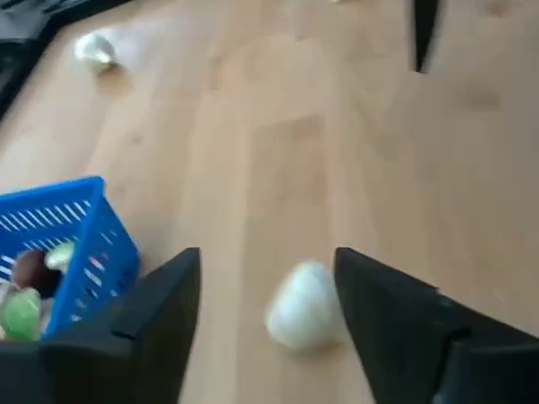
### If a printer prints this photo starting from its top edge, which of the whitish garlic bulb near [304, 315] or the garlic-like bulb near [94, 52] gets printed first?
the garlic-like bulb

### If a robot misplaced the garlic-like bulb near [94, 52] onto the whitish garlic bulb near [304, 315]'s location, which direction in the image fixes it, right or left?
left

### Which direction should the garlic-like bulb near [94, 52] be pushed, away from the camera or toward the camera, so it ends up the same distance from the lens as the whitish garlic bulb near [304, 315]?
toward the camera

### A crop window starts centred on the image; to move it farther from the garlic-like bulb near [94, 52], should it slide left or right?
right

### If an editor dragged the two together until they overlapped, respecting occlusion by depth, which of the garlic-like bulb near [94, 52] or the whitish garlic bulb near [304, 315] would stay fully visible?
the whitish garlic bulb

